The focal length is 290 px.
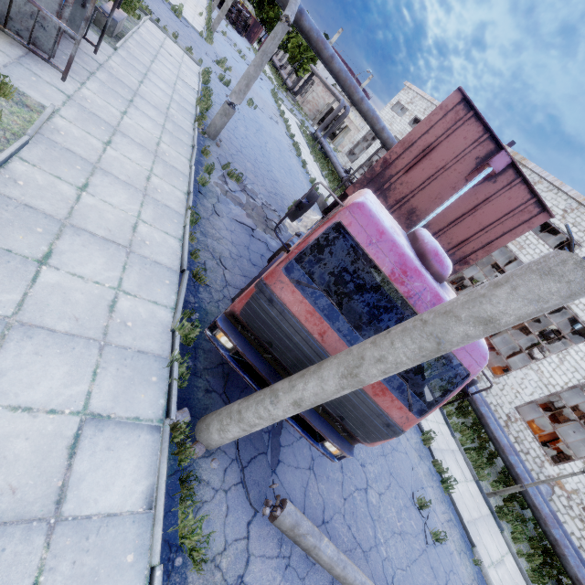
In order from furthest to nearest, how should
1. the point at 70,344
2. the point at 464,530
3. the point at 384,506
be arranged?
the point at 464,530 → the point at 384,506 → the point at 70,344

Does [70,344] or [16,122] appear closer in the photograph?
[70,344]

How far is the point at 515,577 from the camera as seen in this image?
8852mm

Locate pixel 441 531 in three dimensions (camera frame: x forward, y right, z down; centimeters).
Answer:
(698, 354, 570)

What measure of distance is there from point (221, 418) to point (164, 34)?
2006 centimetres

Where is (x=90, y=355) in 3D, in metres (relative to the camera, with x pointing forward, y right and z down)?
(3.91, -2.70, 0.84)

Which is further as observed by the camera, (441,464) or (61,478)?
(441,464)

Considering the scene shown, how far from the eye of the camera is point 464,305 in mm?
2363

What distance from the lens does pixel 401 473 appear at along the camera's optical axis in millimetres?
7652

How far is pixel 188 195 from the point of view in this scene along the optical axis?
7938 mm

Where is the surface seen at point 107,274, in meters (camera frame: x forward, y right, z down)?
(4.79, -3.03, -0.29)

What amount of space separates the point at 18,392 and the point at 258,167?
12859 mm

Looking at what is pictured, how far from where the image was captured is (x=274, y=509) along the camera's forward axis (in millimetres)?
4285

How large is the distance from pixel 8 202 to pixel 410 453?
10657 mm

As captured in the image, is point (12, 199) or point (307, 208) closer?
point (307, 208)

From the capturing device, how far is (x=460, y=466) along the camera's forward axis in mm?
10516

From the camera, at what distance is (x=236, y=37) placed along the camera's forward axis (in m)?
41.4

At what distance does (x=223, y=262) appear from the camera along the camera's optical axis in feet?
23.7

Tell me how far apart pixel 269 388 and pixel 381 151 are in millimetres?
35281

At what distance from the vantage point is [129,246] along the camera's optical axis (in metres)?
5.46

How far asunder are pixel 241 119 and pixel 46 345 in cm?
1704

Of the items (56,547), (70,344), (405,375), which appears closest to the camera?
(56,547)

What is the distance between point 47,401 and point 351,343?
3604 millimetres
